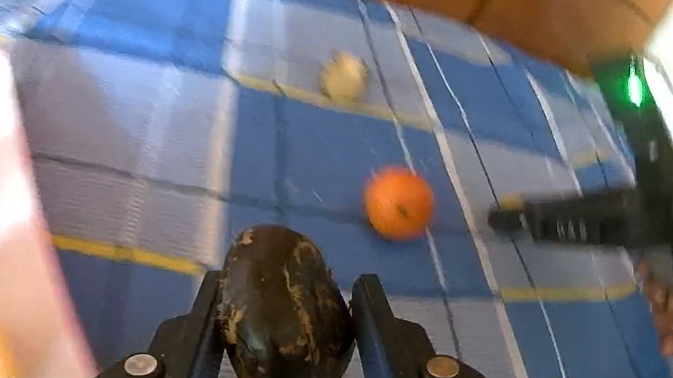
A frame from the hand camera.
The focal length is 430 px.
Query: If the dark brown oval fruit at pixel <286, 329> were knocked directly away from the orange fruit at pixel <398, 200>, would it slide toward the left or right edge of the picture?
Result: left
Query: If the orange fruit at pixel <398, 200> and the dark brown oval fruit at pixel <286, 329> were accidentally swapped, on which side of the dark brown oval fruit at pixel <286, 329> would the orange fruit at pixel <398, 200> then be, left or right?
Result: left
